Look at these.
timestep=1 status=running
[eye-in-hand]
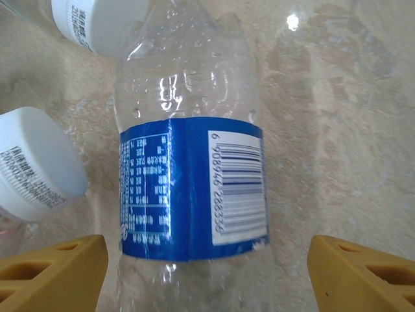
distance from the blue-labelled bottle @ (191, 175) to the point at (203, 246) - 20 millimetres
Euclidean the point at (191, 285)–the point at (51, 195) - 55 millimetres
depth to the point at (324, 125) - 141 millimetres
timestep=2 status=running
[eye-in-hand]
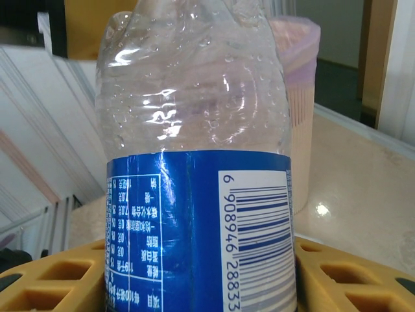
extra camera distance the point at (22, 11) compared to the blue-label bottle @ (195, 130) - 60 millimetres
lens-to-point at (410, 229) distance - 395 millimetres
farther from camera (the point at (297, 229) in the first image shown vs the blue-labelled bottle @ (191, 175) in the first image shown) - the point at (297, 229) in the first image shown
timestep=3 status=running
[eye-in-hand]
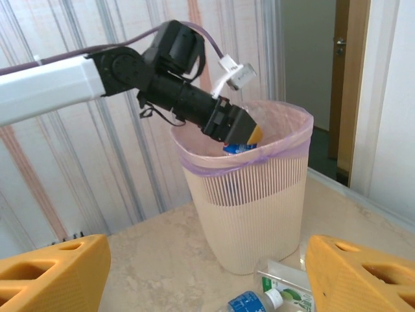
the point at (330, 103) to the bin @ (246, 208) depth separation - 1742 millimetres
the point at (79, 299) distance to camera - 75 millimetres
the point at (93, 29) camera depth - 600 millimetres
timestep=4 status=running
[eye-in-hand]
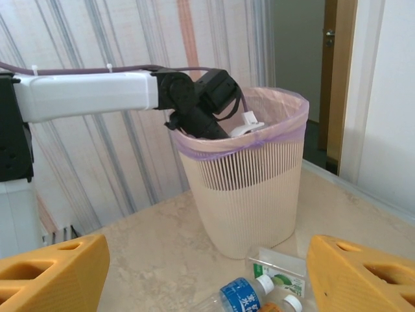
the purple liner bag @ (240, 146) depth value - 398 millimetres
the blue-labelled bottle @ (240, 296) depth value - 419 millimetres
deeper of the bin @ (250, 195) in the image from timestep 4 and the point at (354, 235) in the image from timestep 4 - the point at (354, 235) in the image from timestep 4
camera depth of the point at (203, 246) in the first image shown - 71 millimetres
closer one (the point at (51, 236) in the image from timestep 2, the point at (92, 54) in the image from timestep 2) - the point at (92, 54) in the image from timestep 2
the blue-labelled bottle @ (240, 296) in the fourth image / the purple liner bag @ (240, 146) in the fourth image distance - 247 millimetres
